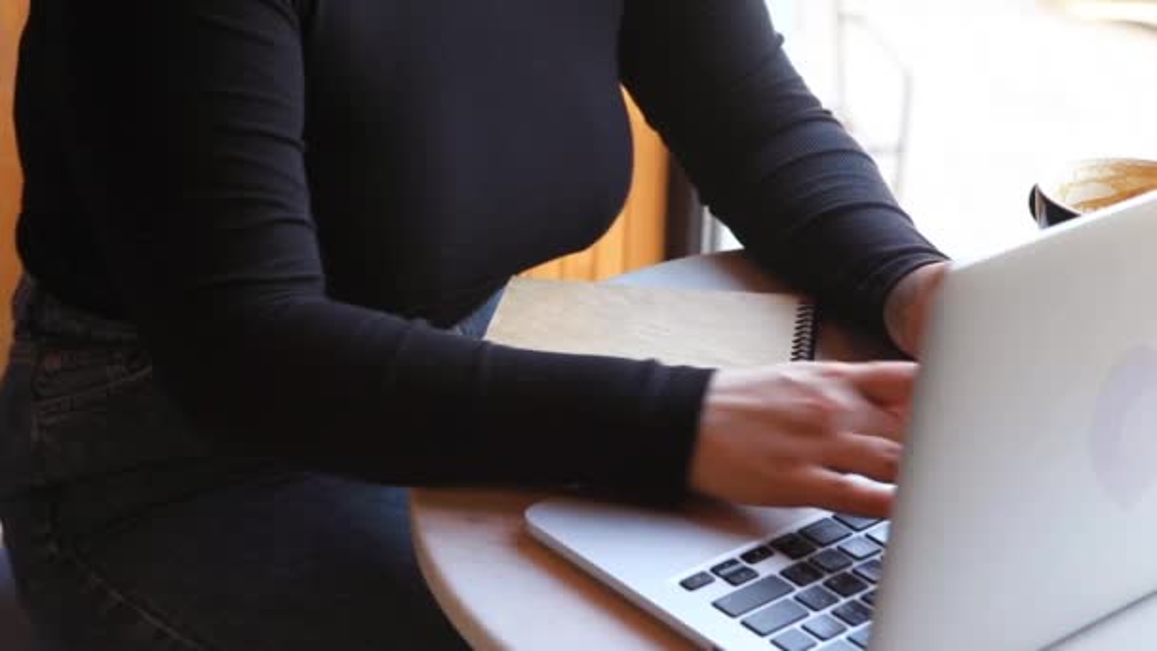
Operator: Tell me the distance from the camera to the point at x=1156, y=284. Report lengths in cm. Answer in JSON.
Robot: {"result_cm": 97.5}
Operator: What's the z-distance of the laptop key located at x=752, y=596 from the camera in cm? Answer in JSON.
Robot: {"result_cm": 107.1}
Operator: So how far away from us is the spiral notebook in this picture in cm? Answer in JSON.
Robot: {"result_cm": 133.4}
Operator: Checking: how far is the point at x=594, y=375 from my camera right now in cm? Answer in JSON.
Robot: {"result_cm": 116.1}
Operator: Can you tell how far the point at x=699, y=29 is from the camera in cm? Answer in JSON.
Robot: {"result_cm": 151.1}
